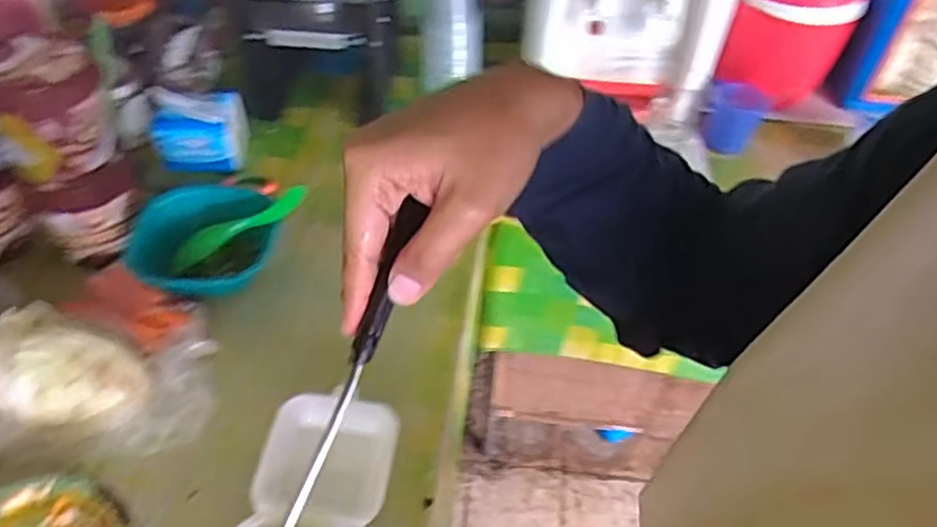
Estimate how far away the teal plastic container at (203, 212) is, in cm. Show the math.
Edges: (126, 244), (273, 244)
Real size across the line of sight ≈ 18.4 cm
Size in the image = 273 - 126 = 147 px
Focal length ≈ 690 px
Distance from the camera = focal length * real size / size in the image = 690 * 18.4 / 147 = 86.4 cm
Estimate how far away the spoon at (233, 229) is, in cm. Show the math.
Edges: (173, 260), (307, 191)
Real size across the line of sight ≈ 19.1 cm
Size in the image = sqrt((307 - 173)^2 + (260 - 191)^2) = 151 px
Distance from the camera = focal length * real size / size in the image = 690 * 19.1 / 151 = 87.3 cm
